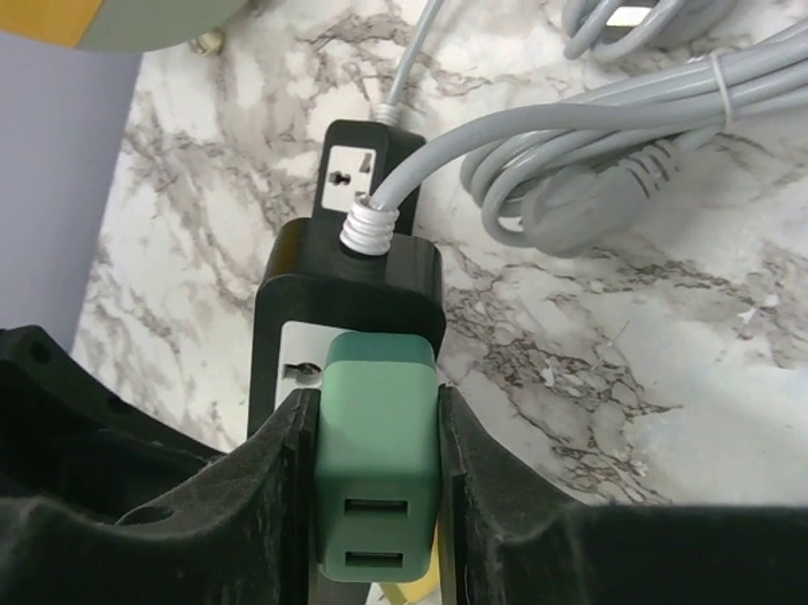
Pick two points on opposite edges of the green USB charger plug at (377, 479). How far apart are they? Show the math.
Real size ≈ 5.6 cm
Edges: (377, 334), (377, 581)
Size in the image = 581 - 334 = 247 px
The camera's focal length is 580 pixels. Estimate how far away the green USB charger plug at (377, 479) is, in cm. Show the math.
Distance = focal length · real size / size in the image = 580 · 5.6 / 247 = 13.1 cm
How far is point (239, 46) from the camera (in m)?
0.418
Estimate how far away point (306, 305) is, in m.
0.146
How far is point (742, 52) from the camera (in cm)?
18.2
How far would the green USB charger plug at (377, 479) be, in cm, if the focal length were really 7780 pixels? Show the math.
Distance = focal length · real size / size in the image = 7780 · 5.6 / 247 = 176.4 cm
